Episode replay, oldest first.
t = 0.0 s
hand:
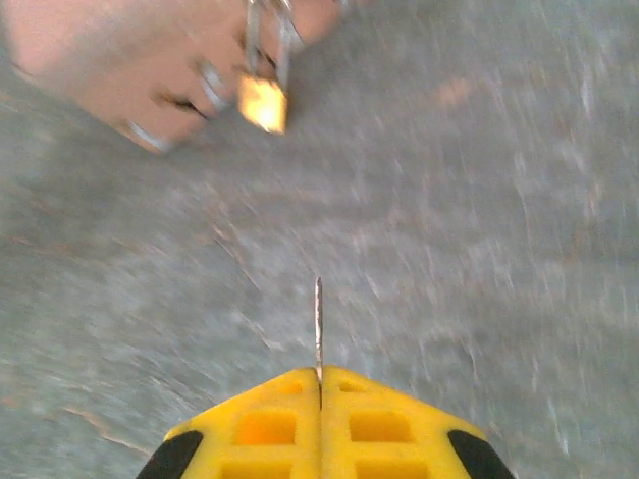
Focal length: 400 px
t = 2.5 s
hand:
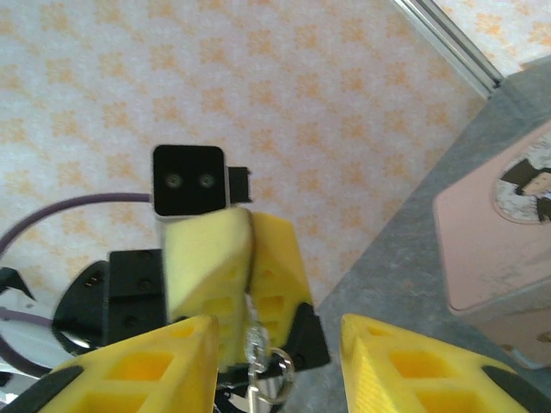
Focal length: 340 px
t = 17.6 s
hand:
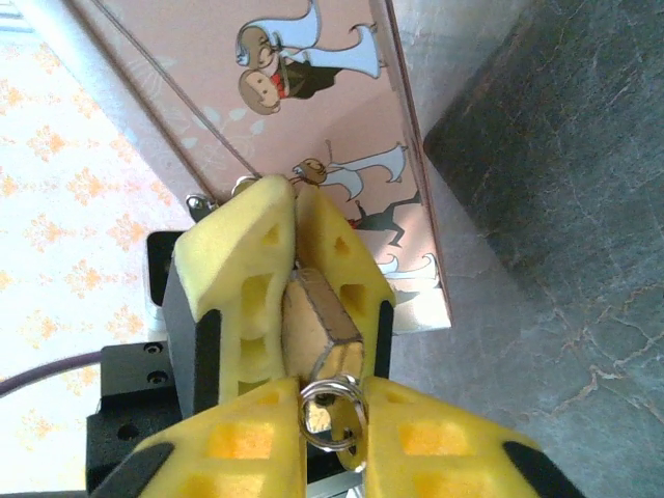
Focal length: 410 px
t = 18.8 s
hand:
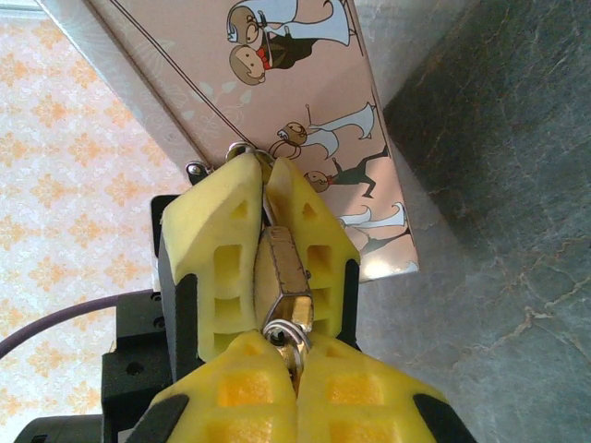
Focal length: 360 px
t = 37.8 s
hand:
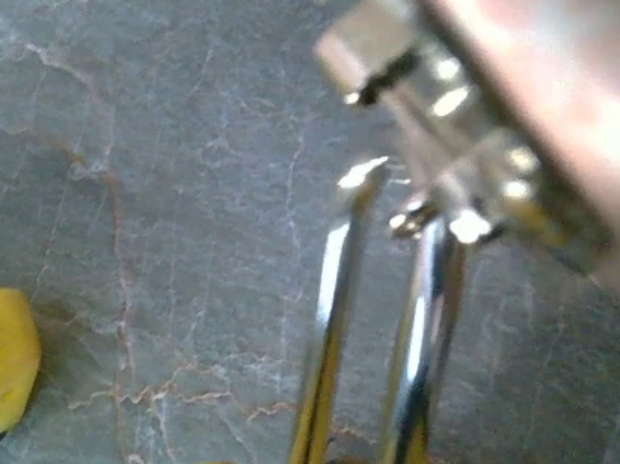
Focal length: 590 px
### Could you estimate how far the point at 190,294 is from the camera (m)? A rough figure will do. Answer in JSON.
{"value_m": 0.12}

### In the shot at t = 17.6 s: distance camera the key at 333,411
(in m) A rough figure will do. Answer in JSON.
{"value_m": 0.09}

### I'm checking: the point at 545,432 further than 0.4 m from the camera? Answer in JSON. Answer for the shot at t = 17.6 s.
{"value": false}

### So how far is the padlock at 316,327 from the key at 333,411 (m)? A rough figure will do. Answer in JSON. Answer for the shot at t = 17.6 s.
{"value_m": 0.02}

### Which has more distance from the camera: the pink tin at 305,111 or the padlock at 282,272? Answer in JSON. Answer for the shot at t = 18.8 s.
{"value": "pink tin"}

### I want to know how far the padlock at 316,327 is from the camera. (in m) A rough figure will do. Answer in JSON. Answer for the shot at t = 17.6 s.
{"value_m": 0.09}

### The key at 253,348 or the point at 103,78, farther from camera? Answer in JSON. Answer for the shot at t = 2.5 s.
{"value": "point at 103,78"}

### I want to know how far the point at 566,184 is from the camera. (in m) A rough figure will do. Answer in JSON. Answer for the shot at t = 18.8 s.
{"value_m": 0.14}

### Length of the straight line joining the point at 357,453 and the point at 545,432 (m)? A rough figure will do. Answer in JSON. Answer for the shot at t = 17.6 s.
{"value_m": 0.15}

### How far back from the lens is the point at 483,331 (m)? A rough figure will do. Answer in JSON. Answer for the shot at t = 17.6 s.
{"value_m": 0.24}

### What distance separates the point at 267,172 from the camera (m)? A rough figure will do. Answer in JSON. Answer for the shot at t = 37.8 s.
{"value_m": 0.12}

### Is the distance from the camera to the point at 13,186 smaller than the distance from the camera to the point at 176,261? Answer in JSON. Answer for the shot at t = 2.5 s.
{"value": false}

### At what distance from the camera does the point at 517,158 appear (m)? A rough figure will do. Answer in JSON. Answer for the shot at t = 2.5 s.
{"value_m": 0.32}

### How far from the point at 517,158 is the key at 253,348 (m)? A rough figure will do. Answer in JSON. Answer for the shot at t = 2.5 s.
{"value_m": 0.33}

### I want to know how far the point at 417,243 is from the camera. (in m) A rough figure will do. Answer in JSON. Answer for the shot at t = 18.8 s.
{"value_m": 0.26}

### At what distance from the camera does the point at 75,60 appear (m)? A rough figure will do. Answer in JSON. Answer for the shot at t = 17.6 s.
{"value_m": 0.11}

